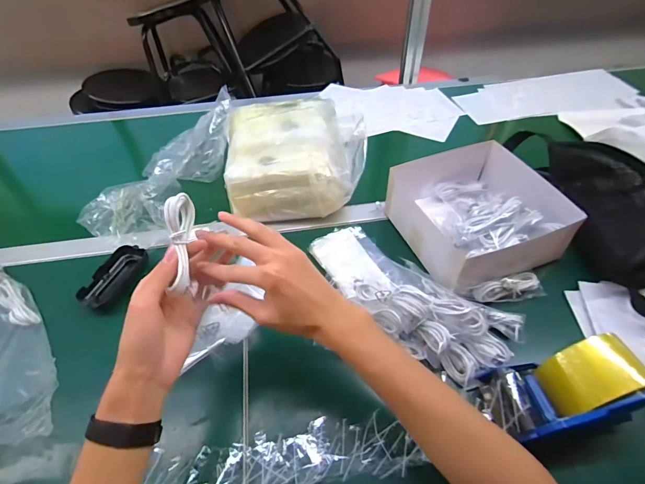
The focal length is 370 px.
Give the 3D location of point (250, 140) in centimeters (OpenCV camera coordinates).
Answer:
(-11.9, -16.7, 60.4)

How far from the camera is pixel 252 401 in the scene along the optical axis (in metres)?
0.45

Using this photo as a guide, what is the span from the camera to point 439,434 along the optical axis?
1.078ft

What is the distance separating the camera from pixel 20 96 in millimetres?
1848

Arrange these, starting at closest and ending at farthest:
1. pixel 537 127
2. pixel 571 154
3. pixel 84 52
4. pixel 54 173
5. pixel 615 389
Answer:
pixel 615 389 < pixel 571 154 < pixel 537 127 < pixel 84 52 < pixel 54 173

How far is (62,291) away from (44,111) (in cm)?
184.3

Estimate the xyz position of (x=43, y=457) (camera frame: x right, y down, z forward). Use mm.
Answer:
(-317, 245, 416)

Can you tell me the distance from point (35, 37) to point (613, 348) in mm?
2436

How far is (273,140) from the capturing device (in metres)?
0.60

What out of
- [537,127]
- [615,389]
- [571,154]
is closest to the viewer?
[615,389]

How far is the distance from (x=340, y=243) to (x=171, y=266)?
30.0 cm

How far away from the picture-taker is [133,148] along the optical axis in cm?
208.8

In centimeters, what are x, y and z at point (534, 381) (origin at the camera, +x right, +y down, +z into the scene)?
(22.3, 14.7, 38.6)

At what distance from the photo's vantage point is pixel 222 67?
1404mm

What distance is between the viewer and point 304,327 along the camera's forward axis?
1.171 feet

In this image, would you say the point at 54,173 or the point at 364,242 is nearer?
the point at 364,242

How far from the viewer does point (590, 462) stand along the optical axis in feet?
1.30

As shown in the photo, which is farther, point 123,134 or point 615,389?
point 123,134

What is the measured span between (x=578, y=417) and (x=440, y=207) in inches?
13.64

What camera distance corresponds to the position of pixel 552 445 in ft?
1.36

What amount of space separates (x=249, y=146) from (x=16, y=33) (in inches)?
75.46

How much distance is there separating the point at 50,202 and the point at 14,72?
72.2 centimetres

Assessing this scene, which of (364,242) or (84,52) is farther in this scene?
(84,52)
